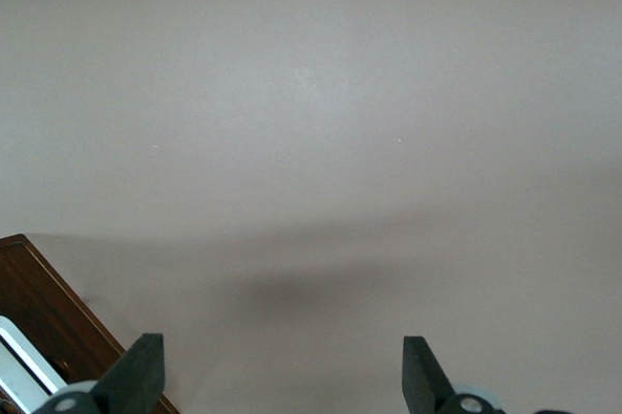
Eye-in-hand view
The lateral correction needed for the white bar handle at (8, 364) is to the left.
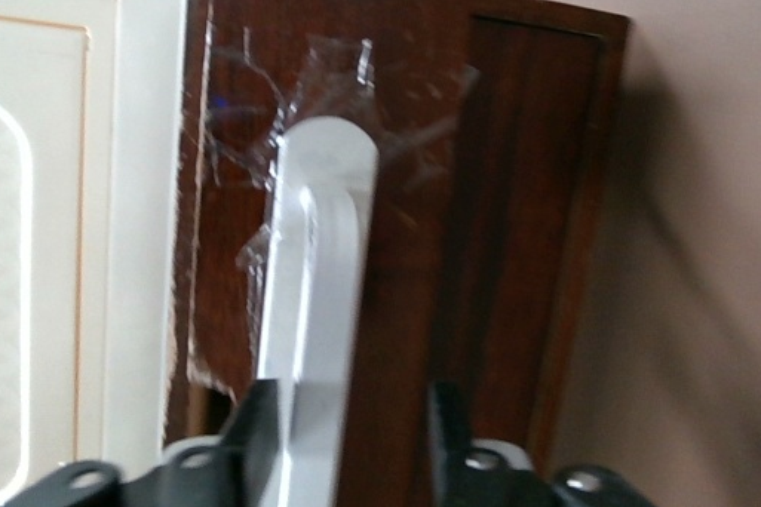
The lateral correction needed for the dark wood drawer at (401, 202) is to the right.
